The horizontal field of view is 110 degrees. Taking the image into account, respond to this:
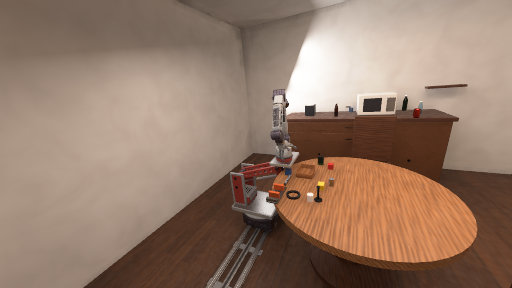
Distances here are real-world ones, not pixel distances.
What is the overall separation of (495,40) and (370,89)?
55.56 inches

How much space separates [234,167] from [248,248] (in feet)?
6.74

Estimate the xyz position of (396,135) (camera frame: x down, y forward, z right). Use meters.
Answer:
(-0.119, 2.516, 1.963)

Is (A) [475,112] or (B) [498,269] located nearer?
(B) [498,269]

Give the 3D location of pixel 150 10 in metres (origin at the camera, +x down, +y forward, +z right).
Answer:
(-1.497, 2.019, -1.183)

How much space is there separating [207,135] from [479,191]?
3.83m

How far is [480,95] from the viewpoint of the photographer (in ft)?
8.25

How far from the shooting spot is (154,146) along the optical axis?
2146mm

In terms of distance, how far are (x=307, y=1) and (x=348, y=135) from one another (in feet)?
6.92

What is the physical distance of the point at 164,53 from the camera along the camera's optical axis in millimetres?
2199

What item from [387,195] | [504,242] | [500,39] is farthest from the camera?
[500,39]

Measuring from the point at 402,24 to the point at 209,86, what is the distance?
9.927 feet

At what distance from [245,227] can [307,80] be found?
9.111 feet

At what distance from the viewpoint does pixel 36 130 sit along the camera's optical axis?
1319 millimetres

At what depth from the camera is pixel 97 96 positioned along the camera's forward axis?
5.352ft

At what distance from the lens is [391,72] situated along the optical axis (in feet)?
9.36

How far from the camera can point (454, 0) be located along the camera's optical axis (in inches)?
92.54

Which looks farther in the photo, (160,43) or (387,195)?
(160,43)

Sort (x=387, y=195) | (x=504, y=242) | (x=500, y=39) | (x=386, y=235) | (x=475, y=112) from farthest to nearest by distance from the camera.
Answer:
1. (x=475, y=112)
2. (x=500, y=39)
3. (x=504, y=242)
4. (x=387, y=195)
5. (x=386, y=235)

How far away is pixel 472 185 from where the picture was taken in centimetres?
246.7

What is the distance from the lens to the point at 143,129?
201.8 cm

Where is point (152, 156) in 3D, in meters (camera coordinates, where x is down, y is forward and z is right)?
(0.148, 2.130, -1.224)

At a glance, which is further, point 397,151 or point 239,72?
point 239,72
